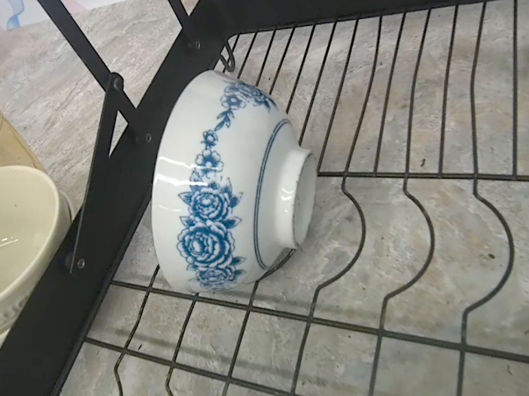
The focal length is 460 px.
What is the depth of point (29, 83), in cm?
58.1
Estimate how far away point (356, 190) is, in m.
0.299
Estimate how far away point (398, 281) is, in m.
0.255
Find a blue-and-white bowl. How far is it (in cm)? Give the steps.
Location: (224, 190)
Edges: (218, 291), (248, 84)
Size in the image = √((248 − 218)² + (291 − 84)²) = 209 px
Actual size ≈ 9.8 cm
Distance = focal length × actual size ÷ size in the image = 460 × 9.8 ÷ 209 = 21.6 cm
